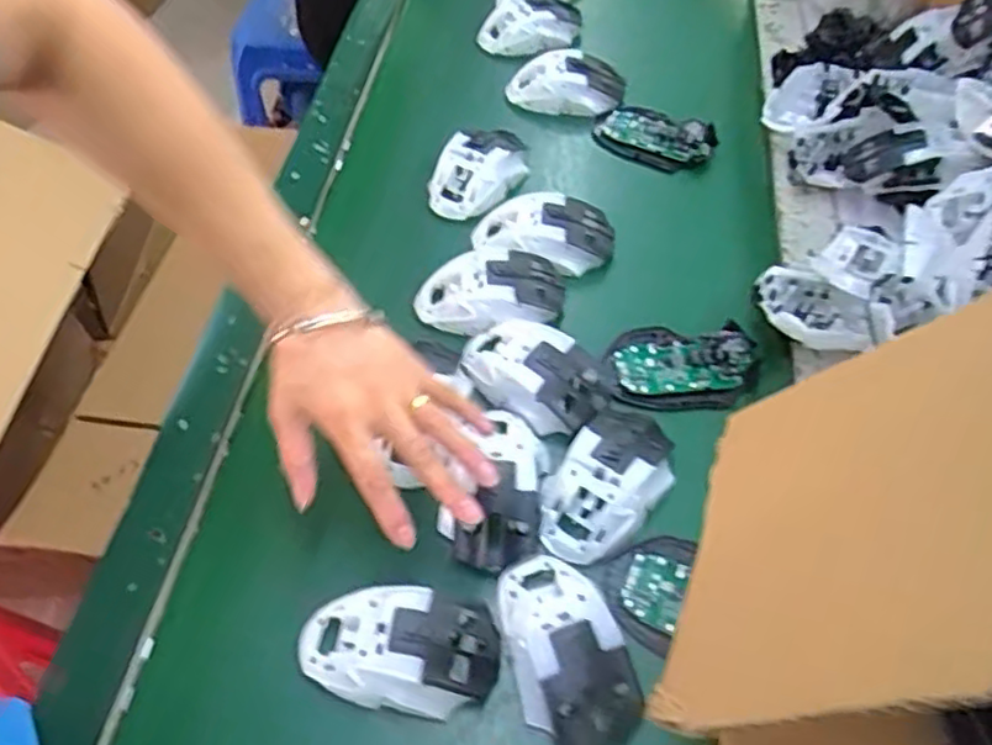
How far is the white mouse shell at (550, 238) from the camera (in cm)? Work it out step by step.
Endpoints: (484, 215), (613, 254)
Physical size ~ 11.3 cm
Size in pixels = sqrt((613 - 484)**2 + (254 - 215)**2) = 135 px
Focal length ~ 790 px
Depth = focal length * physical size / size in pixels = 790 * 11.3 / 135 = 66.1 cm
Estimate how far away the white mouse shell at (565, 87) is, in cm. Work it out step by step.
Endpoints: (508, 81), (625, 89)
Physical size ~ 11.9 cm
Size in pixels = sqrt((625 - 508)**2 + (89 - 81)**2) = 117 px
Depth = focal length * physical size / size in pixels = 790 * 11.9 / 117 = 80.4 cm
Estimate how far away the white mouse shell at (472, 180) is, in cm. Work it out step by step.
Endpoints: (430, 175), (528, 175)
Physical size ~ 8.9 cm
Size in pixels = 528 - 430 = 98 px
Depth = focal length * physical size / size in pixels = 790 * 8.9 / 98 = 71.7 cm
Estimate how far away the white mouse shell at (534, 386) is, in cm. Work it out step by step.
Endpoints: (476, 336), (596, 412)
Physical size ~ 10.4 cm
Size in pixels = sqrt((596 - 476)**2 + (412 - 336)**2) = 142 px
Depth = focal length * physical size / size in pixels = 790 * 10.4 / 142 = 57.9 cm
